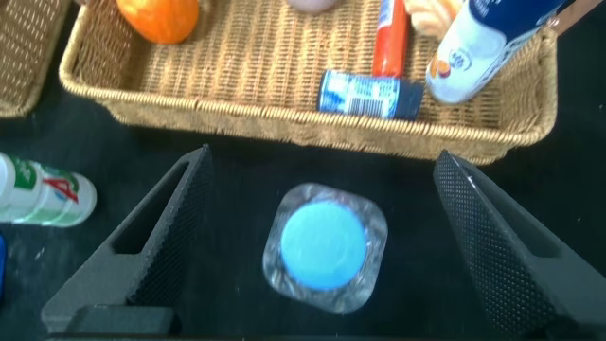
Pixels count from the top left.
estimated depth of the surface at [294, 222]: 4 inches
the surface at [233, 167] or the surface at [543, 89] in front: The surface at [543, 89]
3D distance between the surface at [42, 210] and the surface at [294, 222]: 10 inches
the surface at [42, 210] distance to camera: 10 inches
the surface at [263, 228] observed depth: 11 inches
